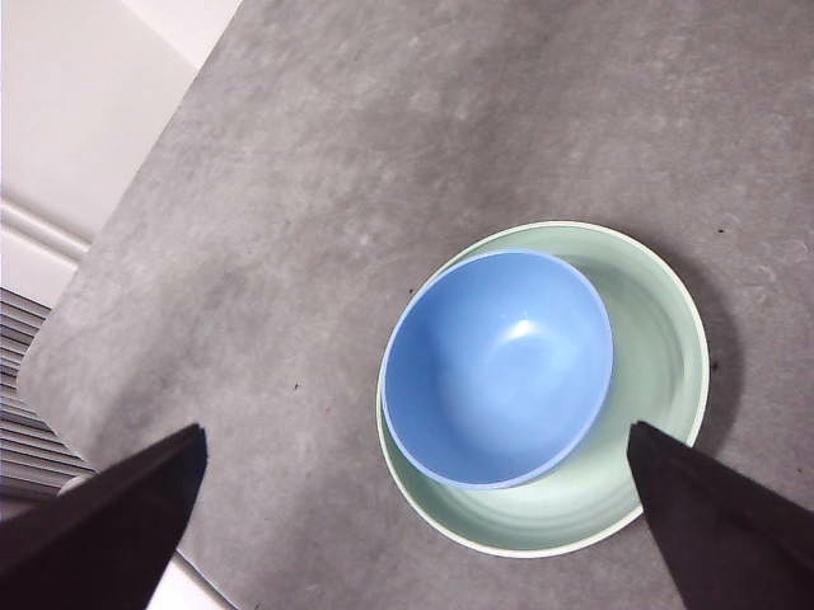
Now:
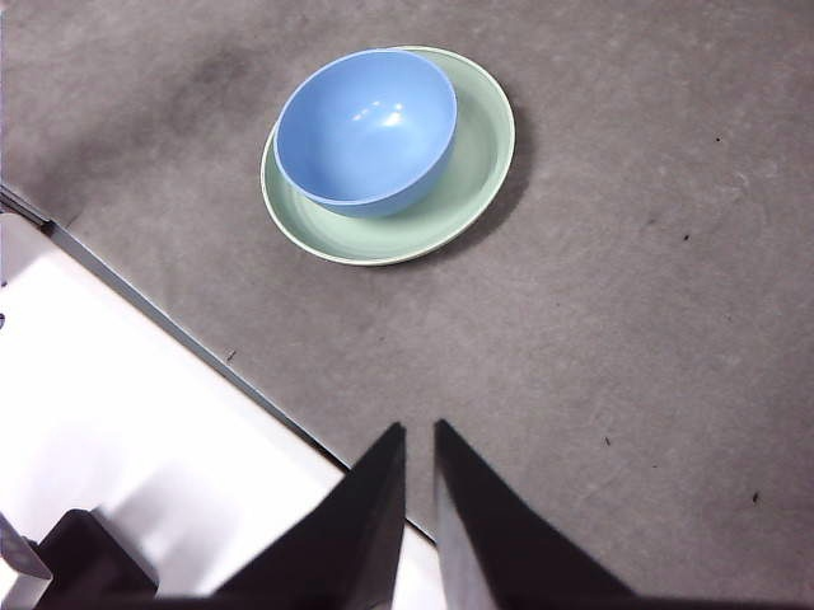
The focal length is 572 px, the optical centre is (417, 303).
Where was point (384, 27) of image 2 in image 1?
[354, 207]
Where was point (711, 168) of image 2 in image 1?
[724, 266]
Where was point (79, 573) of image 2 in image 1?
out of view
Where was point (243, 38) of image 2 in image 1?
[240, 256]
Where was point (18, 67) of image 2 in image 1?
[75, 335]
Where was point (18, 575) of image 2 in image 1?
out of view
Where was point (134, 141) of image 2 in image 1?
[162, 384]
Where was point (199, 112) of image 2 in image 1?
[210, 340]
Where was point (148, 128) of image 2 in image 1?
[172, 368]
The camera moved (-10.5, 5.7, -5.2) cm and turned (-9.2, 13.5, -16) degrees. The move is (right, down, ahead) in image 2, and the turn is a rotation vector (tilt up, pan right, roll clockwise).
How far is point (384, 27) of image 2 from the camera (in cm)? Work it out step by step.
Same point in image 1: (354, 207)
Lens distortion: small
Without the rotation = (354, 207) rotated by (9.2, -13.5, 16) degrees = (253, 67)
Parallax in x = 253 - 384 = -131 px
Pixels from centre = 253 - 417 = -164 px
Depth = (focal length × move right - pixels from centre × move ahead) / parallax = (572 × (-10.5) - (-164) × (-5.2)) / (-131) = (-6006 - 852.8) / (-131) = -6858.8 / (-131) = 52.4 cm
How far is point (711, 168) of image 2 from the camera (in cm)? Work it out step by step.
Same point in image 1: (724, 266)
Lens distortion: small
Without the rotation = (724, 266) rotated by (9.2, -13.5, 16) degrees = (582, 243)
Parallax in x = 582 - 711 = -129 px
Pixels from centre = 582 - 417 = 165 px
Depth = (focal length × move right - pixels from centre × move ahead) / parallax = (572 × (-10.5) - 165 × (-5.2)) / (-129) = (-6006 - (-858)) / (-129) = -5148 / (-129) = 39.9 cm
